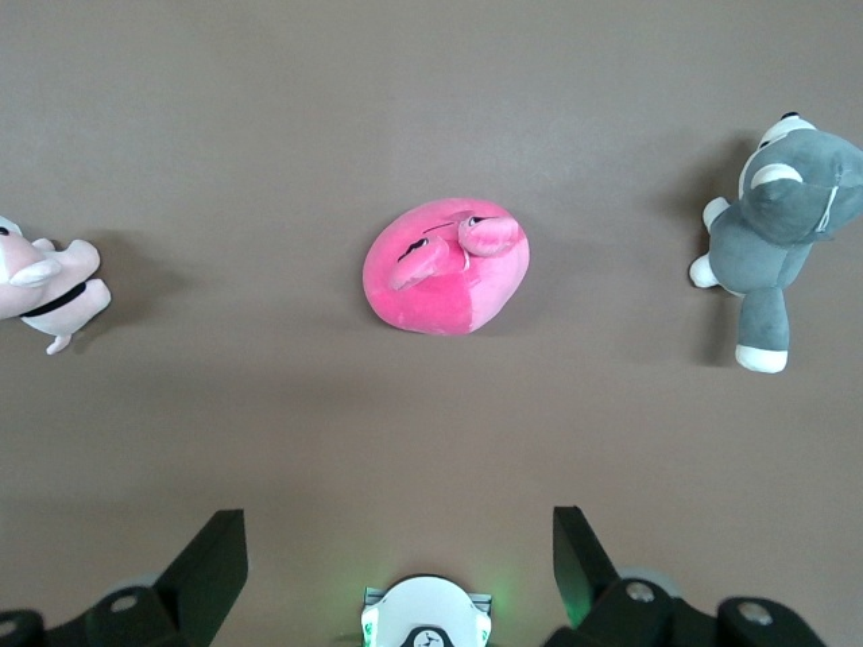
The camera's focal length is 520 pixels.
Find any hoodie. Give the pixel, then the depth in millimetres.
No hoodie in view
